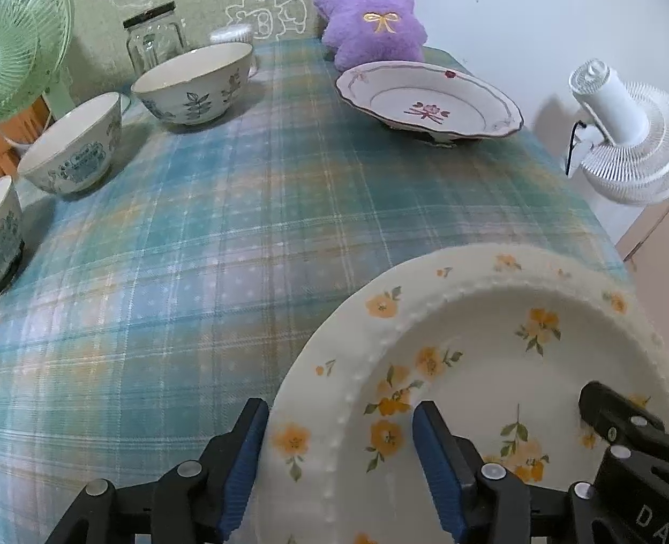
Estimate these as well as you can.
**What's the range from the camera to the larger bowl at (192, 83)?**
9.0 inches

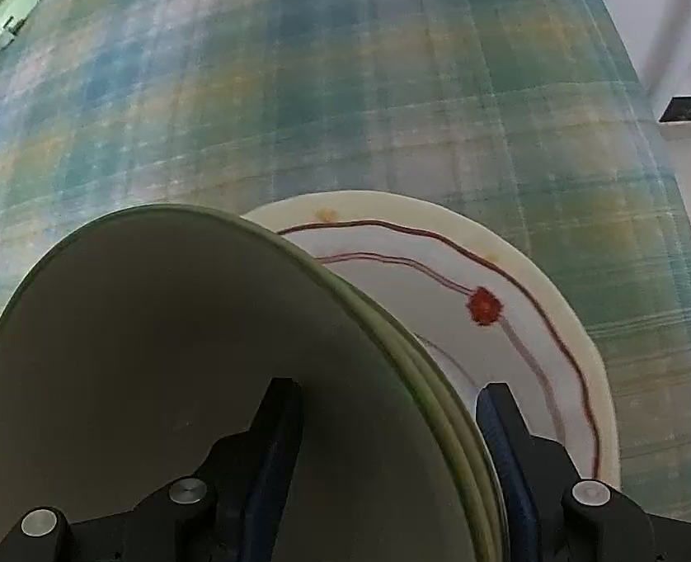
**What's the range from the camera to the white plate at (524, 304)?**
6.3 inches

